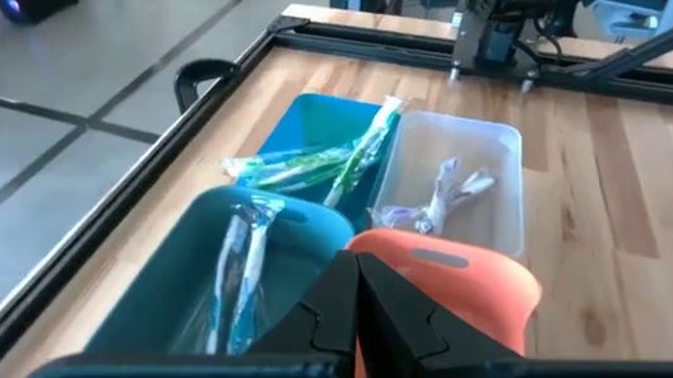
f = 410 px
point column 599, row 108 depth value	60cm
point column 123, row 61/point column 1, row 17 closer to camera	point column 123, row 61
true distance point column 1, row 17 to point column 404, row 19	344cm
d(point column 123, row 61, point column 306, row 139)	244cm
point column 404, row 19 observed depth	81cm
